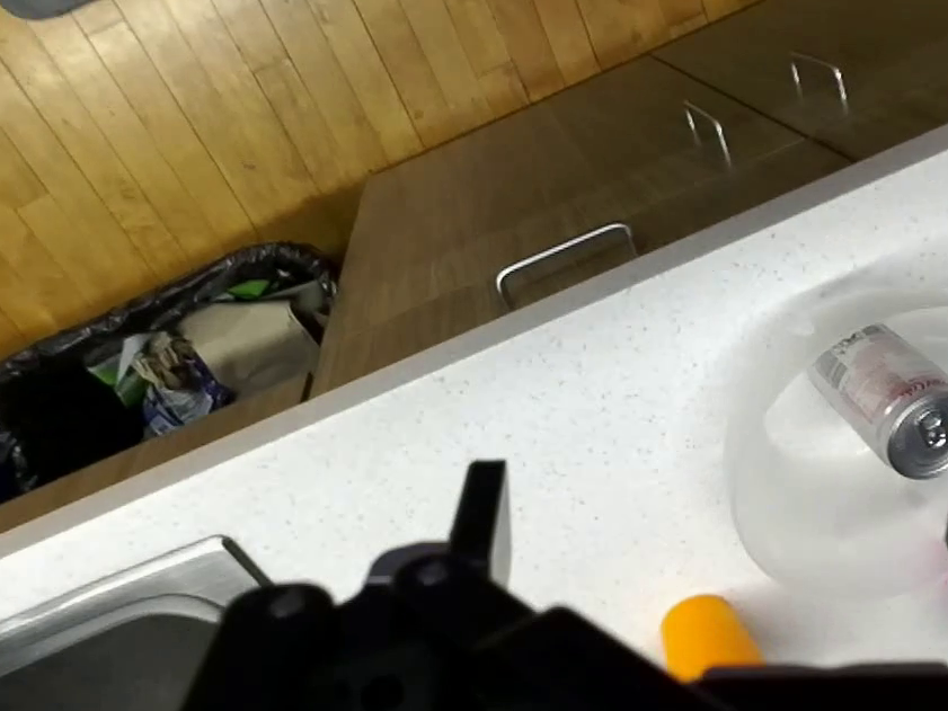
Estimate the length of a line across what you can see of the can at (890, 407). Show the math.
Actual span: about 5.3 cm
Edge pixels: (859, 436), (936, 366)
Span in pixels = sqrt((936 - 859)^2 + (436 - 366)^2) = 104 px
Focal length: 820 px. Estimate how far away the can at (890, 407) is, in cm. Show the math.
Distance from the camera = focal length * actual span / span in pixels = 820 * 5.3 / 104 = 41.8 cm
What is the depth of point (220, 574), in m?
0.527
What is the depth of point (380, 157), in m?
1.240
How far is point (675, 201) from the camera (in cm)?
64.5
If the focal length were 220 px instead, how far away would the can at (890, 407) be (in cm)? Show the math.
Distance from the camera = focal length * actual span / span in pixels = 220 * 5.3 / 104 = 11.2 cm
